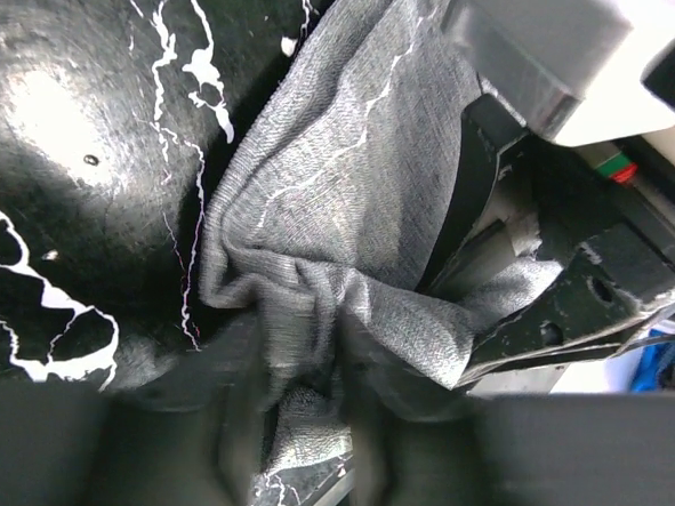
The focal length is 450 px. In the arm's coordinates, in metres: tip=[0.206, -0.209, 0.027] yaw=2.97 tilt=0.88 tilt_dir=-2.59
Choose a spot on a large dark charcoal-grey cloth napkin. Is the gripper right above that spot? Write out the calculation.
Large dark charcoal-grey cloth napkin: at (328, 208)
Spot straight below the gripper: (305, 315)
Offset right in the image ≈ 0.020 m
Offset up in the image ≈ 0.032 m
Image right, in the arm's axes = (cos(yaw), sin(yaw)) = (cos(2.97), sin(2.97)) = (-0.985, 0.171)
Image up, in the arm's axes = (-sin(yaw), cos(yaw)) = (-0.171, -0.985)
Move = offset right × image right + offset up × image up = 0.020 × (-0.985, 0.171) + 0.032 × (-0.171, -0.985) = (-0.025, -0.028) m
Goal = tip + move = (0.206, -0.209) + (-0.025, -0.028) = (0.181, -0.237) m
Length of the move = √((-0.025)² + (-0.028)²) = 0.038 m
Lined up (within 0.02 m)? 0.038 ≥ 0.02, so no
